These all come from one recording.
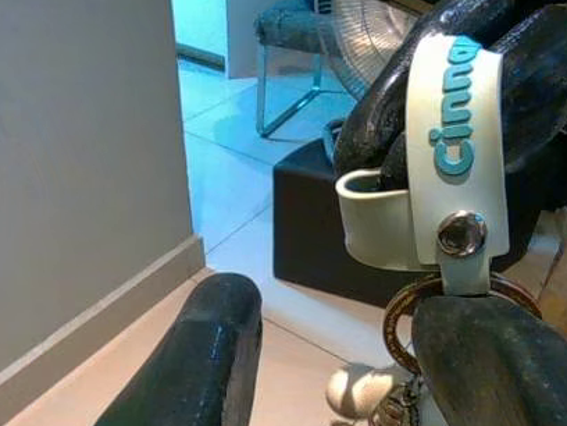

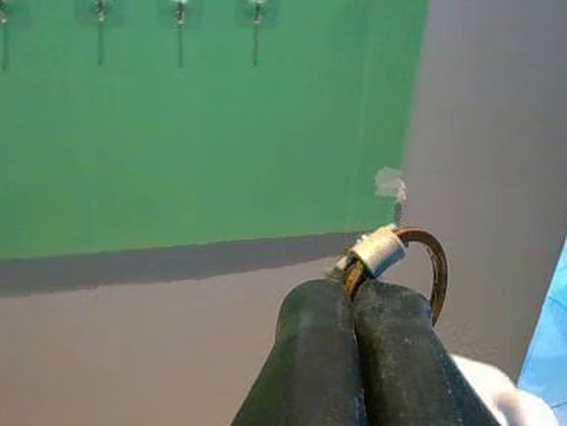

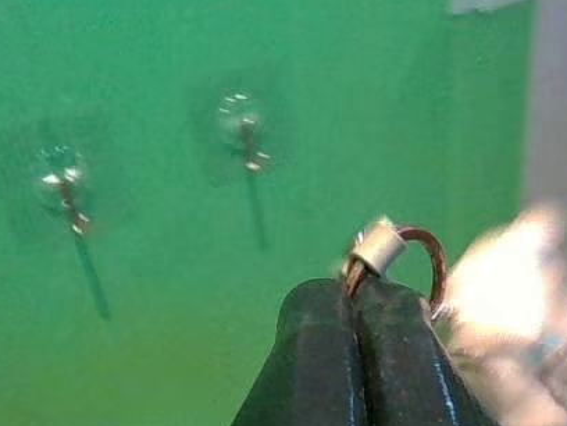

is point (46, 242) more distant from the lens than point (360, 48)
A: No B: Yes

A

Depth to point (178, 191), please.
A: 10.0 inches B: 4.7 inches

A

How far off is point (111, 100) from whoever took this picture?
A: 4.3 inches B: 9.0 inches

B

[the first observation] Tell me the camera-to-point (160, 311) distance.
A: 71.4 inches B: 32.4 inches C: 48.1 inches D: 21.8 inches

C

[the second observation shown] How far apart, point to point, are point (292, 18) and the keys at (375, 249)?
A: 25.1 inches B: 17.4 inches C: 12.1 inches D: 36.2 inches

A

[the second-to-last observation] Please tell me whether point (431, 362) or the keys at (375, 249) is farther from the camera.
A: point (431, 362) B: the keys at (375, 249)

B

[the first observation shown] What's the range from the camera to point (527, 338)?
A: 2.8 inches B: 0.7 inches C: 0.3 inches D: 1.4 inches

A

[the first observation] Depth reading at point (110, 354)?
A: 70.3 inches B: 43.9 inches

B

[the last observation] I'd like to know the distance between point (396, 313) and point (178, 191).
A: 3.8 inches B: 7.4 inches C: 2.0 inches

B

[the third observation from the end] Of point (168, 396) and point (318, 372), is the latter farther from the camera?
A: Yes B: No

A

